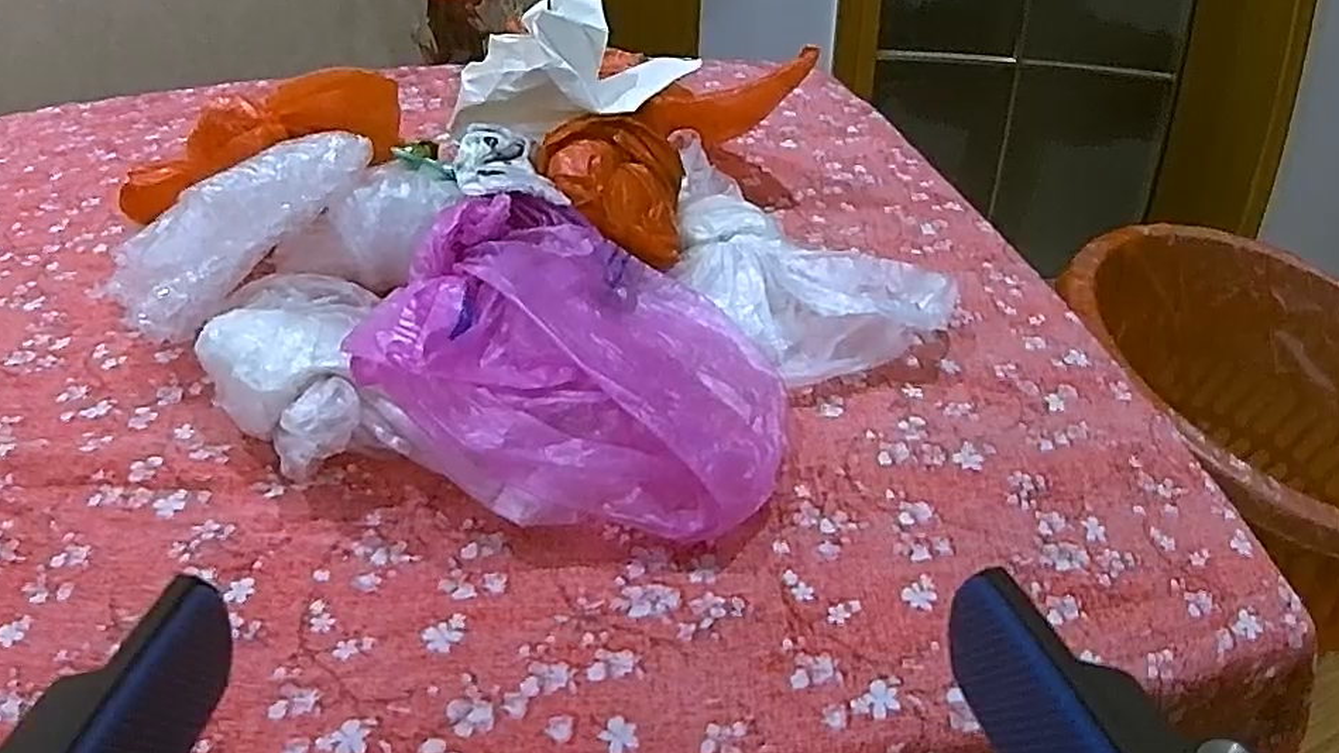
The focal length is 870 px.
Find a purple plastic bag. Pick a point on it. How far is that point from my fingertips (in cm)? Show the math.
Where the fingertips would meet: pixel (593, 572), depth ≈ 13.1 cm
Purple plastic bag: pixel (589, 398), depth ≈ 24.9 cm
Forward = object depth − fingertip depth = 24.9 − 13.1 = 11.8 cm
Right of the fingertips ≈ -0.1 cm
Down from the fingertips ≈ -2.0 cm
Straight-line distance = √(forward² + right² + down²) = √(11.8² + (-0.1)² + (-2.0)²) = 12.0 cm
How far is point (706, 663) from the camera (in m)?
0.21
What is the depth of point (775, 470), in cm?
25.8
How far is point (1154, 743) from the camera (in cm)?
6.8
